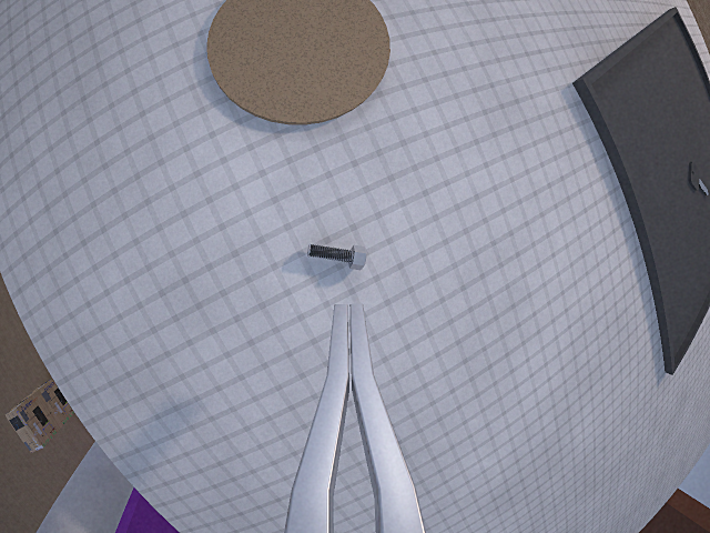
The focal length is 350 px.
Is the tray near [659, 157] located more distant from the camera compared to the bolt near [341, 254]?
Yep.
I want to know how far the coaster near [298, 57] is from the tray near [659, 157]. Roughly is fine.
29 centimetres.
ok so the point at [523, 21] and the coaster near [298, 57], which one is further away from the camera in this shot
The point at [523, 21].
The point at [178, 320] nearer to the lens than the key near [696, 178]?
Yep.
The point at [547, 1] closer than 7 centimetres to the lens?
Nope.
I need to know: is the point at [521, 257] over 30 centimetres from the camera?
Nope.
